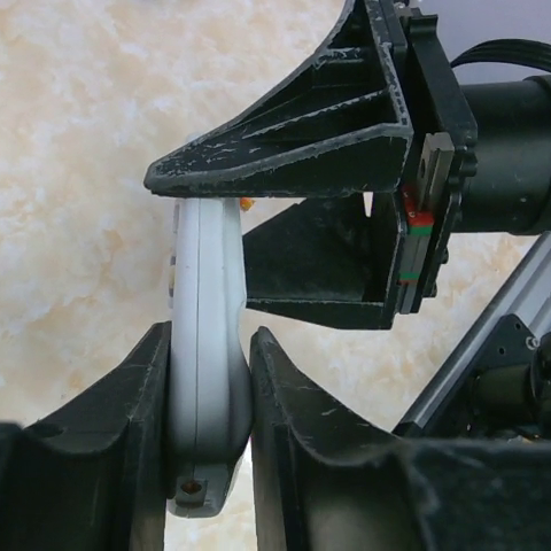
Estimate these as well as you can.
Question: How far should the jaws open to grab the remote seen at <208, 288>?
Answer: Roughly 18 millimeters.

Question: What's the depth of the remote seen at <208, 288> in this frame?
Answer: Roughly 132 millimeters.

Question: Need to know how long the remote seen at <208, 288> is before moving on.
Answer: Roughly 91 millimeters.

